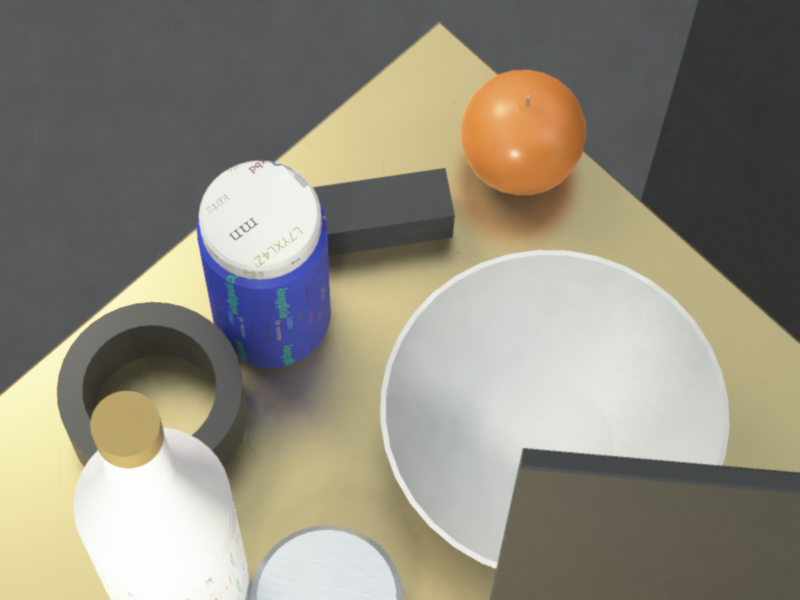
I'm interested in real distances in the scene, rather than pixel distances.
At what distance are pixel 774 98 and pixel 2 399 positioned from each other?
0.832 meters

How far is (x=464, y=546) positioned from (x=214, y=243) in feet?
0.709

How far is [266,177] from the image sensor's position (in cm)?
107.9

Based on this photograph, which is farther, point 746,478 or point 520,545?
point 520,545

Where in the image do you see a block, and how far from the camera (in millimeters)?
(387, 211), 1198 millimeters

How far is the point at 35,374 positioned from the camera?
118.9cm

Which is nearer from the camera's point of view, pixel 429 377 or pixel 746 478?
pixel 746 478

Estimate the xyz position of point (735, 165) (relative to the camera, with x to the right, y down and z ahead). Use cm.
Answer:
(31.7, -12.7, 189.0)

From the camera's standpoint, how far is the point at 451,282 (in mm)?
1145

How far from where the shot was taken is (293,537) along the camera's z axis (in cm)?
111.7

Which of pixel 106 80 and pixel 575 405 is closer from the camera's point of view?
pixel 575 405

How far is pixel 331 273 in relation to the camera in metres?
1.217

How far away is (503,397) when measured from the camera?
1.183 meters

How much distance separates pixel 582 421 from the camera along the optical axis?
117.8 centimetres

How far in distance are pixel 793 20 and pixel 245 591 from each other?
78.5 cm

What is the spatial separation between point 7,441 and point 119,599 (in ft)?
0.625

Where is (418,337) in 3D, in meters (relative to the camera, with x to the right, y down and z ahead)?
(0.011, 0.022, 1.148)

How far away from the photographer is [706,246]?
2.060 metres
